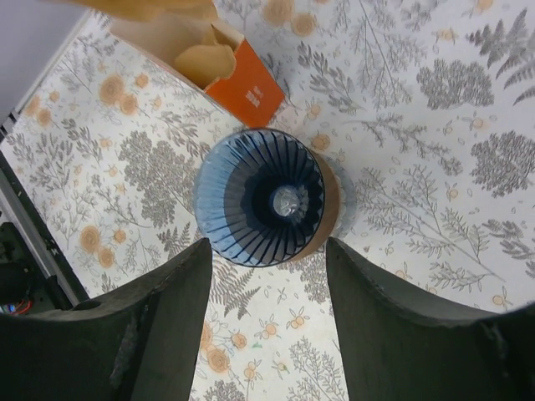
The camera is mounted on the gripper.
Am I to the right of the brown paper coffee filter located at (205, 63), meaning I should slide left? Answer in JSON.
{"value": true}
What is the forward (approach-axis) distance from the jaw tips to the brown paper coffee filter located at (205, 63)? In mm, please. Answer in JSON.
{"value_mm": 230}
